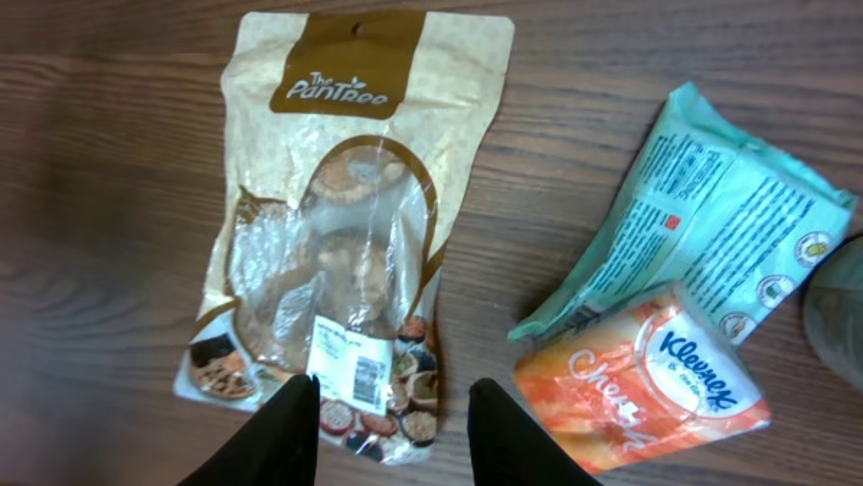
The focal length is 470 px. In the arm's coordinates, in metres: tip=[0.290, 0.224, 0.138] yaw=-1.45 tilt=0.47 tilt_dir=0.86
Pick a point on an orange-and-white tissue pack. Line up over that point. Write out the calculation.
Orange-and-white tissue pack: at (640, 390)
Going straight down, the gripper lands at: (495, 276)
Gap right in the image ~ 0.060 m
Gap up in the image ~ -0.029 m
Image right, in the arm's axes = (cos(yaw), sin(yaw)) = (cos(-1.45), sin(-1.45)) = (0.121, -0.993)
Image up, in the arm's axes = (-sin(yaw), cos(yaw)) = (0.993, 0.121)
Move = gap right * image right + gap up * image up = 0.060 * (0.121, -0.993) + (-0.029) * (0.993, 0.121) = (-0.022, -0.063) m
New position = tip + move = (0.290, 0.224) + (-0.022, -0.063) = (0.268, 0.161) m
Distance to move = sqrt((-0.022)**2 + (-0.063)**2) = 0.067 m
Lined up before moving (within 0.02 m)? 0.067 >= 0.02, so no
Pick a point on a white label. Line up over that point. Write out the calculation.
White label: at (349, 365)
Going straight down, the gripper lands at: (495, 276)
Gap right in the image ~ -0.067 m
Gap up in the image ~ -0.044 m
Image right, in the arm's axes = (cos(yaw), sin(yaw)) = (cos(-1.45), sin(-1.45)) = (0.121, -0.993)
Image up, in the arm's axes = (-sin(yaw), cos(yaw)) = (0.993, 0.121)
Move = gap right * image right + gap up * image up = -0.067 * (0.121, -0.993) + (-0.044) * (0.993, 0.121) = (-0.052, 0.061) m
New position = tip + move = (0.290, 0.224) + (-0.052, 0.061) = (0.238, 0.285) m
Distance to move = sqrt((-0.052)**2 + 0.061**2) = 0.080 m
Lined up before moving (within 0.02 m)? 0.080 >= 0.02, so no
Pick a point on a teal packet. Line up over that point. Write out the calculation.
Teal packet: at (726, 218)
Going straight down, the gripper lands at: (495, 276)
Gap right in the image ~ 0.089 m
Gap up in the image ~ 0.034 m
Image right, in the arm's axes = (cos(yaw), sin(yaw)) = (cos(-1.45), sin(-1.45)) = (0.121, -0.993)
Image up, in the arm's axes = (-sin(yaw), cos(yaw)) = (0.993, 0.121)
Move = gap right * image right + gap up * image up = 0.089 * (0.121, -0.993) + 0.034 * (0.993, 0.121) = (0.045, -0.084) m
New position = tip + move = (0.290, 0.224) + (0.045, -0.084) = (0.335, 0.140) m
Distance to move = sqrt(0.045**2 + (-0.084)**2) = 0.095 m
Lined up before moving (within 0.02 m)? 0.095 >= 0.02, so no
